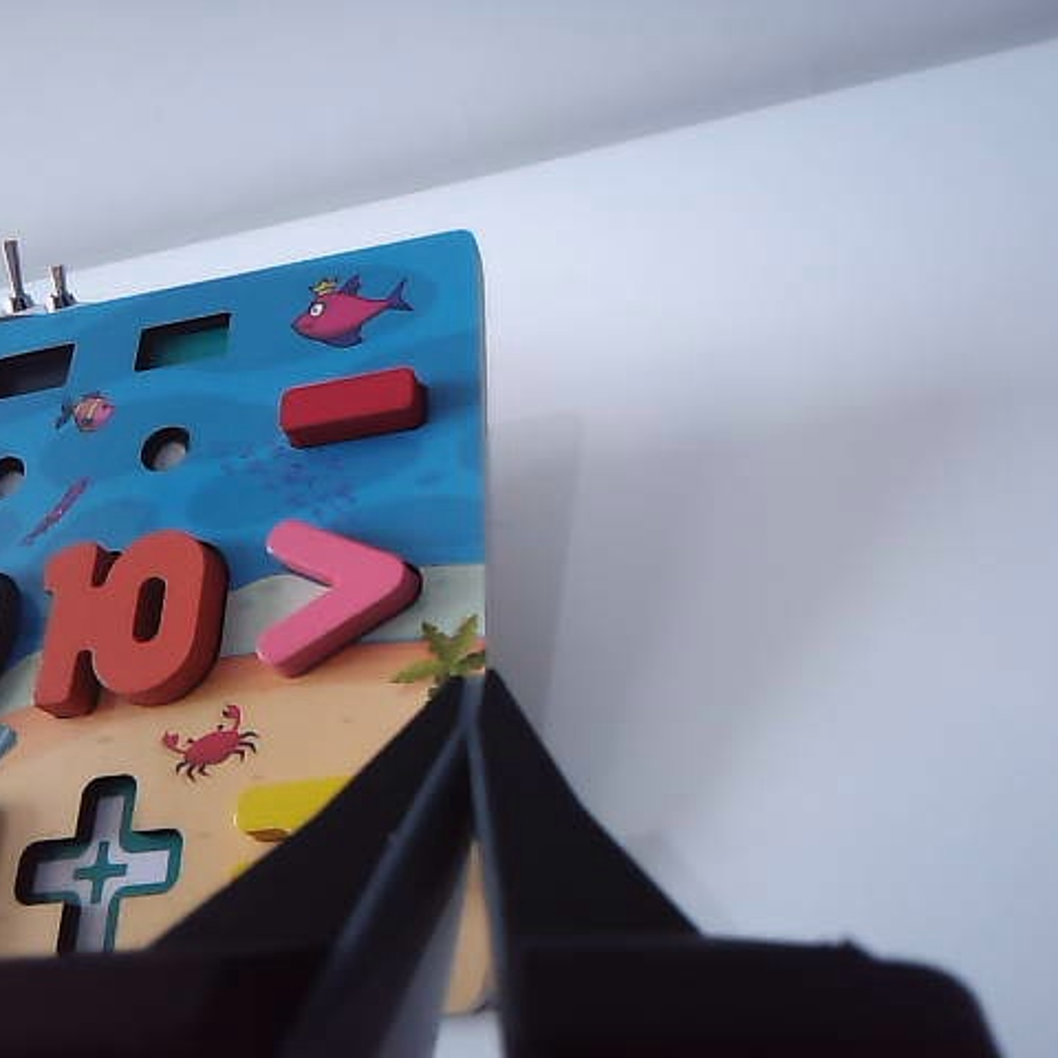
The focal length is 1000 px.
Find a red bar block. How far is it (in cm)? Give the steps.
Location: (380, 402)
Edges: (280, 420), (423, 395)
Apparent span = √((423 − 280)² + (420 − 395)²) = 145 px
Physical span ≈ 3.3 cm
Depth = focal length × physical span ÷ apparent span = 1000 × 3.3 ÷ 145 = 22.8 cm
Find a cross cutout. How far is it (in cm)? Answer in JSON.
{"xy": [111, 860], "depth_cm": 19.9}
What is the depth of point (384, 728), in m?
0.194
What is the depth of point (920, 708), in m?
0.208
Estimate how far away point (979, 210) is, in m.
0.358
